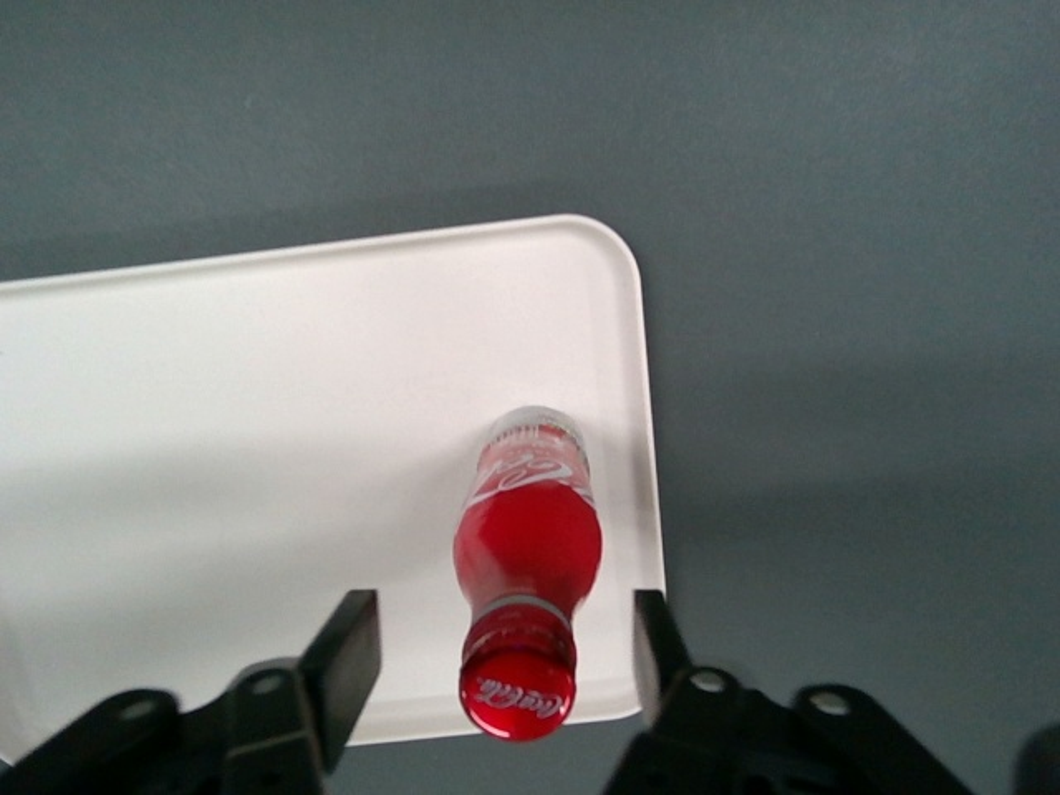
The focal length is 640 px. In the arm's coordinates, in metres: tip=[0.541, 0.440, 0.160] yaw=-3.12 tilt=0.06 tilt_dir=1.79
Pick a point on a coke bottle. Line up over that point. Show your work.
Coke bottle: at (530, 557)
Spot straight below the gripper: (504, 546)
Offset right in the picture: about 0.008 m
Offset up in the picture: about -0.003 m
Picture right, in the arm's axes = (cos(yaw), sin(yaw)) = (cos(-3.12), sin(-3.12)) = (-1.000, -0.022)
Picture up, in the arm's axes = (-sin(yaw), cos(yaw)) = (0.022, -1.000)
Move = offset right * picture right + offset up * picture up = 0.008 * (-1.000, -0.022) + (-0.003) * (0.022, -1.000) = (-0.008, 0.003) m
Target = tip + move = (0.541, 0.440) + (-0.008, 0.003) = (0.533, 0.443) m
Distance to move = sqrt((-0.008)^2 + 0.003^2) = 0.009 m
Lined up already (within 0.02 m)? 0.009 < 0.02, so yes
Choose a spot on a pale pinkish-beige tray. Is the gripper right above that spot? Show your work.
Pale pinkish-beige tray: at (250, 414)
Spot straight below the gripper: (504, 546)
Offset right in the picture: about -0.134 m
Offset up in the picture: about 0.015 m
Picture right, in the arm's axes = (cos(yaw), sin(yaw)) = (cos(-3.12), sin(-3.12)) = (-1.000, -0.022)
Picture up, in the arm's axes = (-sin(yaw), cos(yaw)) = (0.022, -1.000)
Move = offset right * picture right + offset up * picture up = -0.134 * (-1.000, -0.022) + 0.015 * (0.022, -1.000) = (0.134, -0.012) m
Target = tip + move = (0.541, 0.440) + (0.134, -0.012) = (0.675, 0.428) m
Distance to move = sqrt(0.134^2 + (-0.012)^2) = 0.135 m
Lined up (within 0.02 m)? 0.135 >= 0.02, so no
